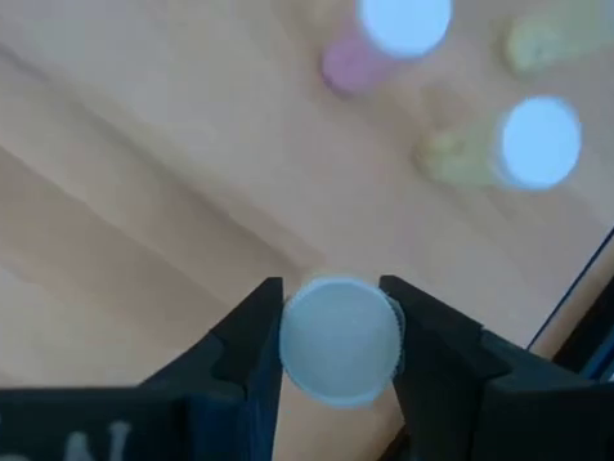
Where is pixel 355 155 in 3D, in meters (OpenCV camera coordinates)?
(0.021, -0.032, 0.180)

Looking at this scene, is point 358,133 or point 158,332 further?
point 158,332

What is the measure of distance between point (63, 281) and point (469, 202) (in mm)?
201

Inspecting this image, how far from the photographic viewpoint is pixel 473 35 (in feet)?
0.602

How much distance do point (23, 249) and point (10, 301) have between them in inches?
1.09

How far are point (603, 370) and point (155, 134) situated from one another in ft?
0.898

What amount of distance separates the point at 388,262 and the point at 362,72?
8.2cm

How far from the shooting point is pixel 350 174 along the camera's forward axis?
0.591 ft

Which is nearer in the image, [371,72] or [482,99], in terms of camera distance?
[371,72]

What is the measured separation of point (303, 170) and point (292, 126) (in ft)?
0.061

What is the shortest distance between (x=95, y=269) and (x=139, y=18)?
0.121 meters

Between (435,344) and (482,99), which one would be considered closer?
(435,344)

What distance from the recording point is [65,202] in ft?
0.660

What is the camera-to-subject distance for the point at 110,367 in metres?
0.214

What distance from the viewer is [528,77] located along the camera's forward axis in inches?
7.51

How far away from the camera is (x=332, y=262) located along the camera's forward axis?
0.183 metres

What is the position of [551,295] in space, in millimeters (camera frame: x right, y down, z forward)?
(118, 31, 205)

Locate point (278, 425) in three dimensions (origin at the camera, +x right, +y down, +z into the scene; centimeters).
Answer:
(-1.6, 11.0, 23.6)

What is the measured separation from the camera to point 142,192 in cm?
20.8

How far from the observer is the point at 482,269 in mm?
197

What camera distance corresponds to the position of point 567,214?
0.203m

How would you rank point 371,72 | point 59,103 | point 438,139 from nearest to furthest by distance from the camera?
point 371,72
point 438,139
point 59,103

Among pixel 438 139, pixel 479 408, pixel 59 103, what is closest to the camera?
pixel 479 408
